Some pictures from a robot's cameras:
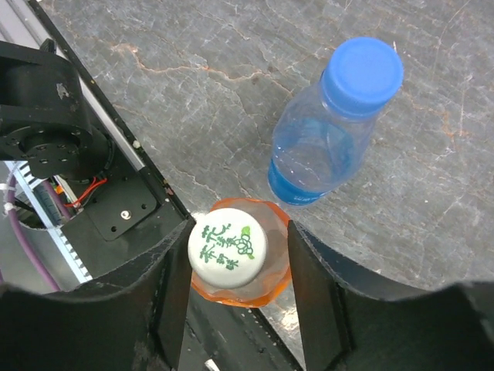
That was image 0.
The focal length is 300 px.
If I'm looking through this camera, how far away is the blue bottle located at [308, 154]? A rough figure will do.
19 cm
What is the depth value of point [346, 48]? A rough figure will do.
13 cm
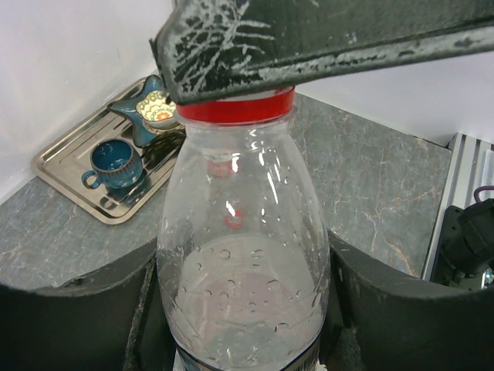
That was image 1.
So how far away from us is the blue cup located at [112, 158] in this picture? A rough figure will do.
57 cm
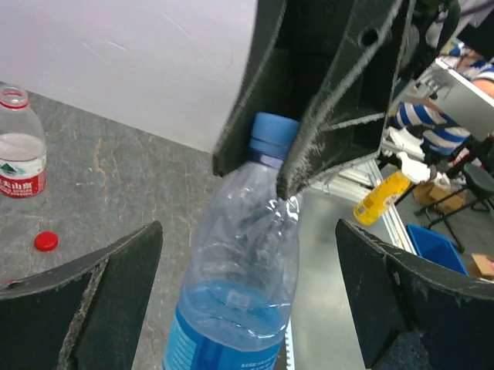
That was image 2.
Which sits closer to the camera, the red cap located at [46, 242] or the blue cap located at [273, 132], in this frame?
the blue cap
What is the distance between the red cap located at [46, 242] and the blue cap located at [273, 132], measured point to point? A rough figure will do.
49 cm
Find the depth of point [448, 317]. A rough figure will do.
6 cm
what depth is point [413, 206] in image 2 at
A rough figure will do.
274 cm
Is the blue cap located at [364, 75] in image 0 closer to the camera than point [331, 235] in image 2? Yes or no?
yes
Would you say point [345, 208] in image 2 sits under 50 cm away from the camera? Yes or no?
no
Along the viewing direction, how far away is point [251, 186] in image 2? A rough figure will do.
15 cm
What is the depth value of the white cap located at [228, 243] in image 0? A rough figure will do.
12 cm
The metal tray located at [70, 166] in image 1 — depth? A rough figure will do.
60 cm
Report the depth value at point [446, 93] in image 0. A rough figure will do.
36 cm
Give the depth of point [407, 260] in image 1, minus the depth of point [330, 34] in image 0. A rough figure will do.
12 cm
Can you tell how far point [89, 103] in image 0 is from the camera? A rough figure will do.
37 cm
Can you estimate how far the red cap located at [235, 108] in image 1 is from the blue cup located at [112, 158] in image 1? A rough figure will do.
56 cm
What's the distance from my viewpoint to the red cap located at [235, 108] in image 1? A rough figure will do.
7 cm
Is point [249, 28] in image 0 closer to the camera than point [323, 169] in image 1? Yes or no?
yes
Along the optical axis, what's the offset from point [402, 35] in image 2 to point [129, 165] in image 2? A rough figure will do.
53 cm
